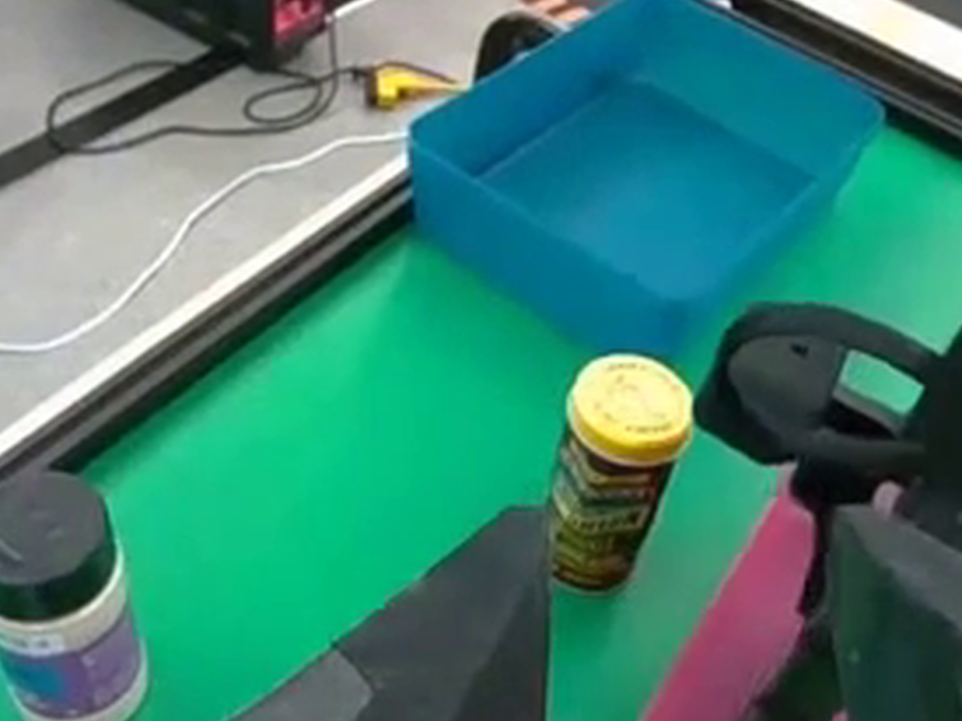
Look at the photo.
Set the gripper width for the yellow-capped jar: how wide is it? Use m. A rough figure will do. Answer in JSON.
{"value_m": 0.04}
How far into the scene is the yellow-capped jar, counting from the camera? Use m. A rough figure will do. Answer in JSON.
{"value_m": 0.44}
